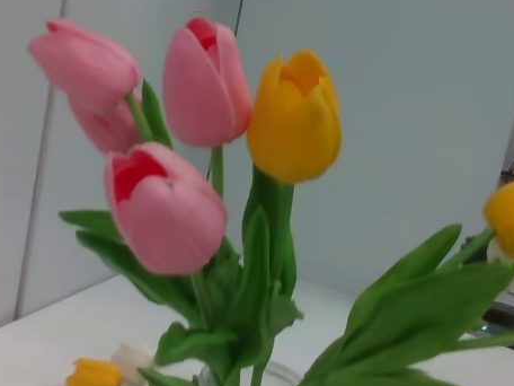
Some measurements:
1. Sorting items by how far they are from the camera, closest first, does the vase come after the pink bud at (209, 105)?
yes
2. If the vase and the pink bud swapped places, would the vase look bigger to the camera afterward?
yes
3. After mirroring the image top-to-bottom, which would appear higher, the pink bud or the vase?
the vase
